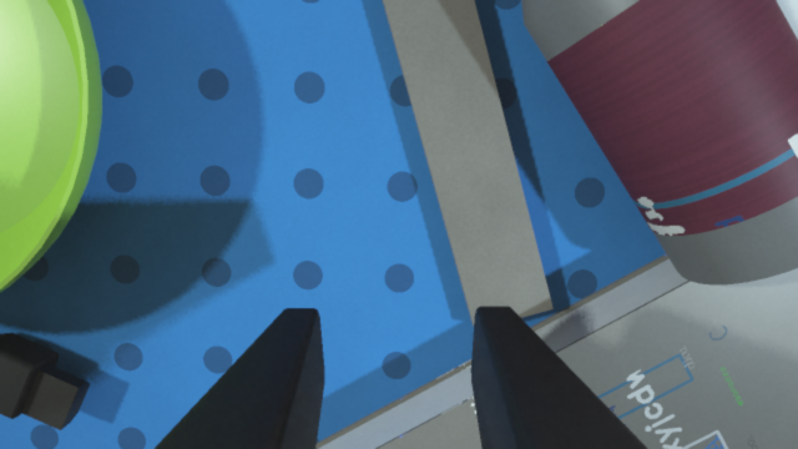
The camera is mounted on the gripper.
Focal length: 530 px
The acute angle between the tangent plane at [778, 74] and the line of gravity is 74°.
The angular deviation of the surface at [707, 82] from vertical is 75°.
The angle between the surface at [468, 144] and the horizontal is 0°.
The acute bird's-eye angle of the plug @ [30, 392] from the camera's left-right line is 26°.
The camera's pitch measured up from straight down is 8°.
